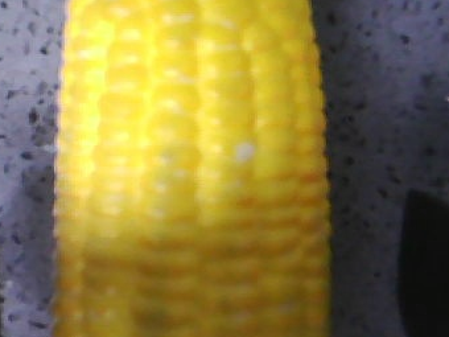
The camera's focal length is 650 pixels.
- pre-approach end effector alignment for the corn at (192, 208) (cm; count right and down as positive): -0.3, -2.2
